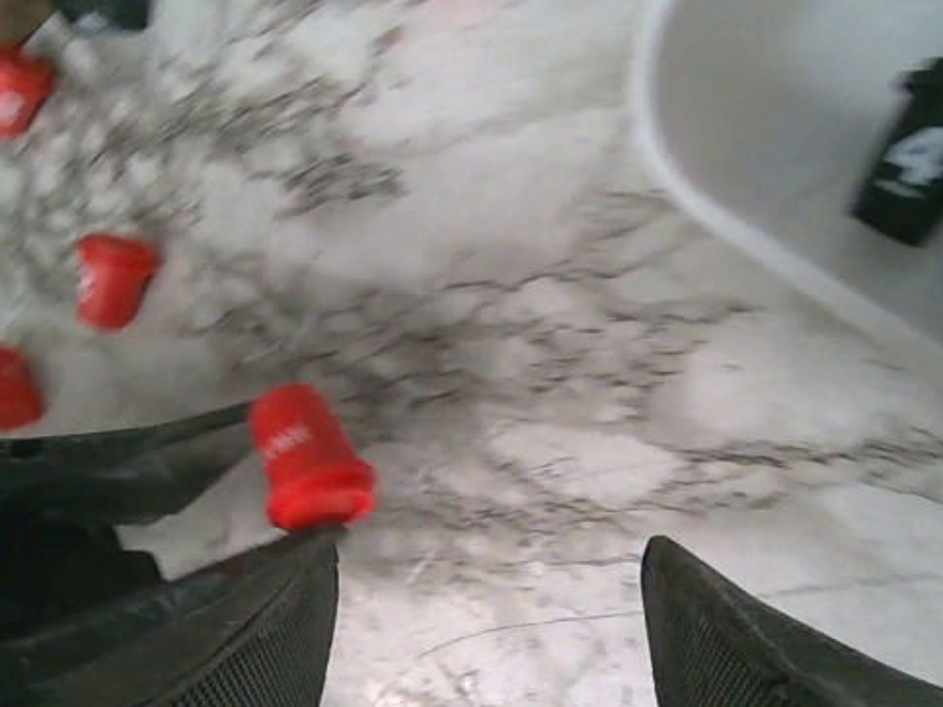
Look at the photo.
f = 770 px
you're the gripper. is the black capsule @ (936, 119) less than 10 inches from your fingertips? -> Yep
